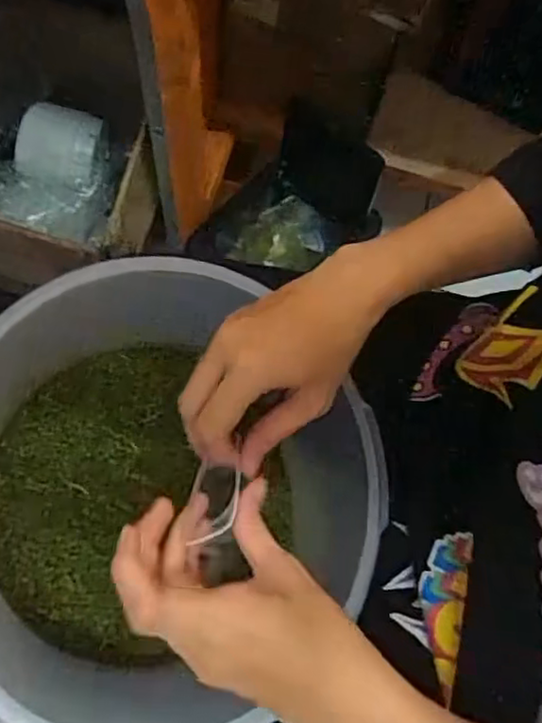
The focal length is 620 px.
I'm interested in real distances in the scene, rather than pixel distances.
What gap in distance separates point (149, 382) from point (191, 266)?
6.16 inches

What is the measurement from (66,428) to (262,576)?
24.4 centimetres

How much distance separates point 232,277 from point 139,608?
20.6 centimetres

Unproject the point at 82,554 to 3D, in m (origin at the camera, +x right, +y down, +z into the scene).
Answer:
(-0.144, 0.138, 0.506)

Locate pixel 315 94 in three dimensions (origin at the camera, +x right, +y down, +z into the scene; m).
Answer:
(0.064, -0.387, 0.839)

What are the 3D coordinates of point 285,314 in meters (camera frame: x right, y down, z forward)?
(0.007, -0.029, 0.345)

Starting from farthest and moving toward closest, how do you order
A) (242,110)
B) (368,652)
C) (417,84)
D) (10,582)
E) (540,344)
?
(242,110) > (417,84) > (10,582) > (540,344) > (368,652)

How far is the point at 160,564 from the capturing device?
1.116 feet

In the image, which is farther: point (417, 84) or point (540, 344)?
point (417, 84)

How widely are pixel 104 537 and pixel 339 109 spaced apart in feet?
2.13

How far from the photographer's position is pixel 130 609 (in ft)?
0.95

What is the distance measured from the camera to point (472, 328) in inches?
19.00

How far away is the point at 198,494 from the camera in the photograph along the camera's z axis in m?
0.37

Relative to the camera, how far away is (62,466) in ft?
1.69

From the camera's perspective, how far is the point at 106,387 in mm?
526

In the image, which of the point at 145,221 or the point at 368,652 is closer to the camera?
the point at 368,652

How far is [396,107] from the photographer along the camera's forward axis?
77.6cm

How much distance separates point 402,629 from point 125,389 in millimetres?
265

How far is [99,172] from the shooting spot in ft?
2.62

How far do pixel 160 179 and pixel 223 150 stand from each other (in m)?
0.17

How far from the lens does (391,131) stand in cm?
80.0

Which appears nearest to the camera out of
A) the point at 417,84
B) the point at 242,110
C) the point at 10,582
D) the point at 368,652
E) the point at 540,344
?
the point at 368,652
